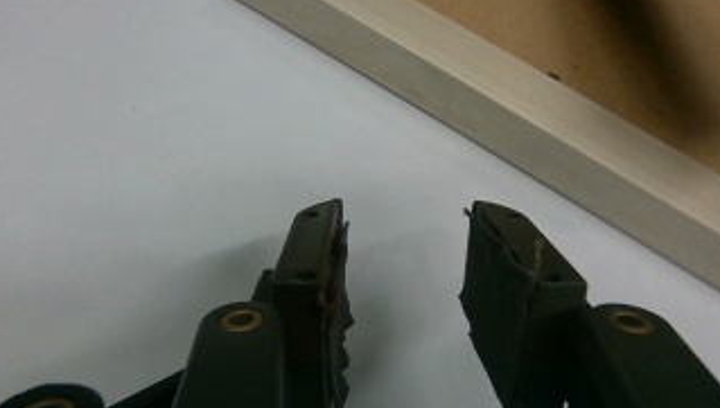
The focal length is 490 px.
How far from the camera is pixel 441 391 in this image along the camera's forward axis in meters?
0.12

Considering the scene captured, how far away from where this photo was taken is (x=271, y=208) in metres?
0.14

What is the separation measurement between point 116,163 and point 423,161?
0.291 feet

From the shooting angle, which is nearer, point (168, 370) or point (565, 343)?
point (565, 343)

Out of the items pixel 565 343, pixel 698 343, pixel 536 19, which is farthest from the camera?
pixel 536 19

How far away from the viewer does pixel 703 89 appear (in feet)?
0.65

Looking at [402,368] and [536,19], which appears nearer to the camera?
[402,368]

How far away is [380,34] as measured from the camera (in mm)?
157

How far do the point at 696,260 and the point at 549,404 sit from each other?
10.2 cm

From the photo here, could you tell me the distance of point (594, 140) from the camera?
5.94 inches

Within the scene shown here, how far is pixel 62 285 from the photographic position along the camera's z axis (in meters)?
0.12

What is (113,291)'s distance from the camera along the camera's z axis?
0.12 m

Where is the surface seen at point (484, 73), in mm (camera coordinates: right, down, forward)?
(39, -41, 156)

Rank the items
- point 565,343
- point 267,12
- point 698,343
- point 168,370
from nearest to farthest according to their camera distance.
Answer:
point 565,343 → point 168,370 → point 698,343 → point 267,12

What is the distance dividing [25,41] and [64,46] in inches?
0.42

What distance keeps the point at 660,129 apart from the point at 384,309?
0.425 feet

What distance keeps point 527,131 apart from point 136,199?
0.12 metres

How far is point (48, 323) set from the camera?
110 mm

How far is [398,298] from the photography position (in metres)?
0.13

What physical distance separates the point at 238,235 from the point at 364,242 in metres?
0.03

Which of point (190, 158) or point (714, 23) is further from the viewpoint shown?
point (714, 23)

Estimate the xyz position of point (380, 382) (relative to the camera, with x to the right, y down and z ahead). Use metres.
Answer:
(0.005, 0.043, 0.116)

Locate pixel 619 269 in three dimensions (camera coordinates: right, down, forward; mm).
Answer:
(78, 20, 145)
